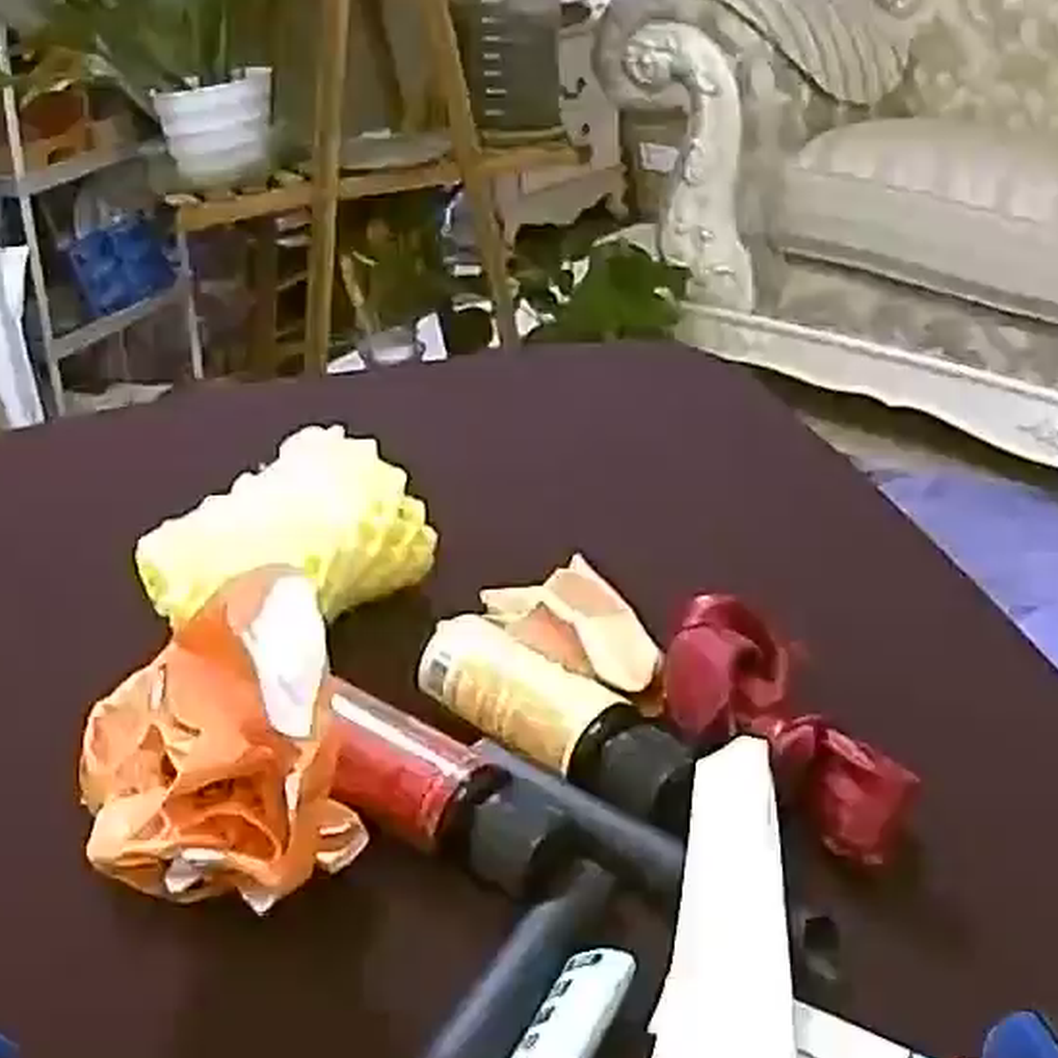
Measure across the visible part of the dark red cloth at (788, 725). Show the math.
Physical size ≈ 6.1 cm
Edges: (673, 638), (905, 815)
Size in pixels = √((905 − 673)² + (815 − 638)²) = 292 px
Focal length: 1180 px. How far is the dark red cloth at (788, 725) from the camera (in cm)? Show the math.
Depth = focal length × physical size ÷ size in pixels = 1180 × 6.1 ÷ 292 = 24.7 cm
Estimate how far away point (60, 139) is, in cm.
137.4
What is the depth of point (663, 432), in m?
0.406
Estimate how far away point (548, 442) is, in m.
0.402
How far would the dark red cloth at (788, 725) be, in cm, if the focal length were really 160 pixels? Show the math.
Depth = focal length × physical size ÷ size in pixels = 160 × 6.1 ÷ 292 = 3.3 cm
